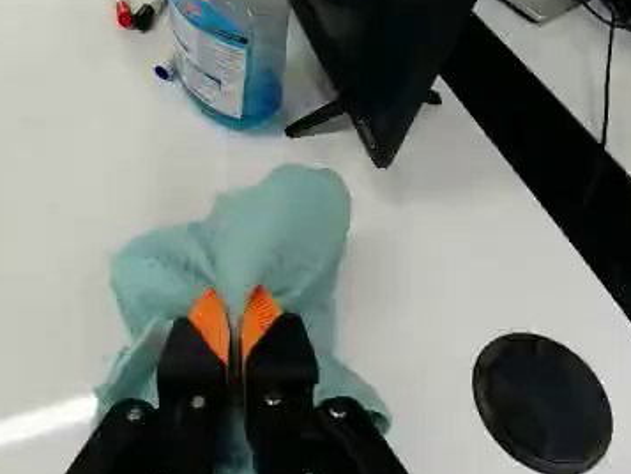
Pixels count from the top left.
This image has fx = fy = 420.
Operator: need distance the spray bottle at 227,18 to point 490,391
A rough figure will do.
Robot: About 31 centimeters, straight-line.
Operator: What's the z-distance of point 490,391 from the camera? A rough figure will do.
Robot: About 31 centimeters from the camera.
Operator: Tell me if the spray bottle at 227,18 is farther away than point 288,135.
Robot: No
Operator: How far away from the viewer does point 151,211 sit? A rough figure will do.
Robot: Its depth is about 33 centimeters.
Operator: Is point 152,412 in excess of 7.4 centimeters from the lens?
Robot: Yes
